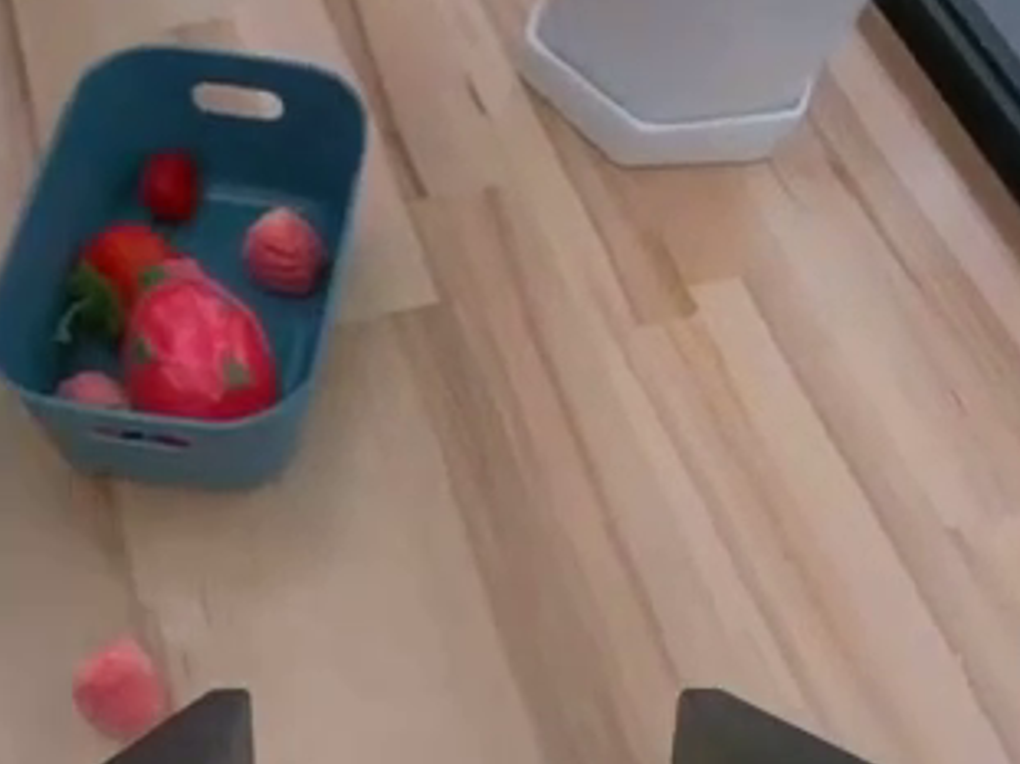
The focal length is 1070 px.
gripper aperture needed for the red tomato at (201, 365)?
0.044 meters.
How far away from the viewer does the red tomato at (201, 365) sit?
0.335 meters.
